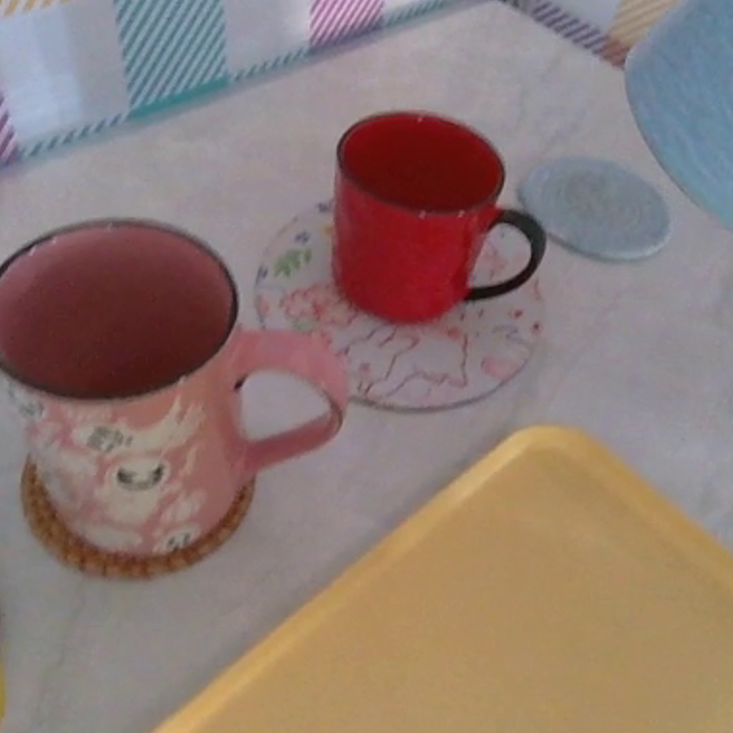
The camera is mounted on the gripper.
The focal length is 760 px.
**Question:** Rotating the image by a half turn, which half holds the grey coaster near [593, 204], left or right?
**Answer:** left

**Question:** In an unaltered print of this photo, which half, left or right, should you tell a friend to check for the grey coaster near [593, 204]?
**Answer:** right

